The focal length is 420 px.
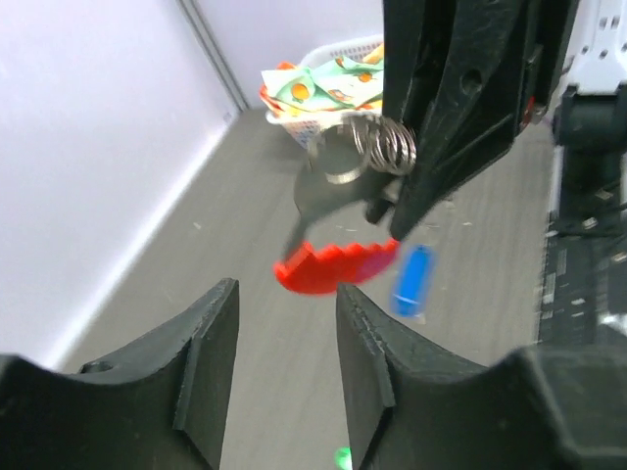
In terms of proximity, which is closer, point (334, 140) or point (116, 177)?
point (334, 140)

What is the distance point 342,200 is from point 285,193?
0.626m

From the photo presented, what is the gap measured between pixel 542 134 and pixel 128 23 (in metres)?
0.782

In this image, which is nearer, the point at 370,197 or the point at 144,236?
the point at 370,197

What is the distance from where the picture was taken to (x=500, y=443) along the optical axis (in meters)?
0.040

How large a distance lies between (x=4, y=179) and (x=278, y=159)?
19.19 inches

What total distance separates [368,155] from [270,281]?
50.8cm

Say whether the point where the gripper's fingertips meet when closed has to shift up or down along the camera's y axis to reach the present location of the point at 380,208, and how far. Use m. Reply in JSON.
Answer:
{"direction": "up", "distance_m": 0.032}

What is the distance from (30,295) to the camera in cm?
69.4

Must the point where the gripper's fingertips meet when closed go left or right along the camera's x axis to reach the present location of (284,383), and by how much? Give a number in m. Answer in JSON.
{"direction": "left", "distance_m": 0.028}

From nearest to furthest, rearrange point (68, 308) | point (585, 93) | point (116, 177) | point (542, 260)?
point (585, 93) < point (542, 260) < point (68, 308) < point (116, 177)

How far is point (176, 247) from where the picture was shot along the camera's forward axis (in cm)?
80.8

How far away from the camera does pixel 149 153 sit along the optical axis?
888mm

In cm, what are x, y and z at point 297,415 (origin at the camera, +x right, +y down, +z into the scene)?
(-2.0, 21.6, 50.3)

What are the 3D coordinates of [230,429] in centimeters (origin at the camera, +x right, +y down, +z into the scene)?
(-10.4, 24.3, 52.1)

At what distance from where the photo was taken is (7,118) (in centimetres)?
64.5

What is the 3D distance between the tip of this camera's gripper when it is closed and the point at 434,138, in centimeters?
9.4

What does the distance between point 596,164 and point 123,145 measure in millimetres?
794

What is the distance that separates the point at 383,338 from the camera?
92mm

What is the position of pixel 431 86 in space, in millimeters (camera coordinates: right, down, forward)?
(52, -66, 191)

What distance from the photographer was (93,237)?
78.8 centimetres

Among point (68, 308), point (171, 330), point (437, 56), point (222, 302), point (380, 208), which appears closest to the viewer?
point (171, 330)

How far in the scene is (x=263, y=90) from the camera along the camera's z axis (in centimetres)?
79.8

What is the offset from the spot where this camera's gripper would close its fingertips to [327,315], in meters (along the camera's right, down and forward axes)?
(0.029, 0.092, 0.434)

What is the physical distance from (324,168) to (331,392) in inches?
16.27

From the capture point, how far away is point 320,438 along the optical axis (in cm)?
47.7

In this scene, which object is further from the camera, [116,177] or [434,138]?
[116,177]
